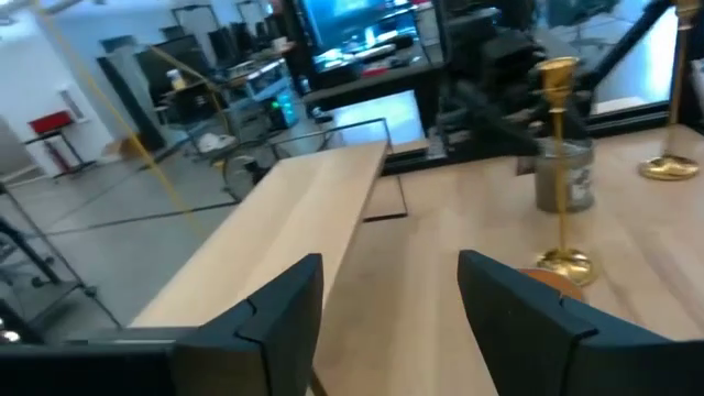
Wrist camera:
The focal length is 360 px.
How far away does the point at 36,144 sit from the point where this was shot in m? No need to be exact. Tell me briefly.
5.0 m, roughly.
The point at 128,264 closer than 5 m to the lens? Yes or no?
yes
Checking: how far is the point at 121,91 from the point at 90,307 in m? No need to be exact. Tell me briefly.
Best guess: 3.5 m.
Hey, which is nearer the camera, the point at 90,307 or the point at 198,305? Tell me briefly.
The point at 198,305, it seems.
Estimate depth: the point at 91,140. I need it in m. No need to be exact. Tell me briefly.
About 5.3 m from the camera.
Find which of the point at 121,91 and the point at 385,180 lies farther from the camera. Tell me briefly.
That's the point at 121,91.
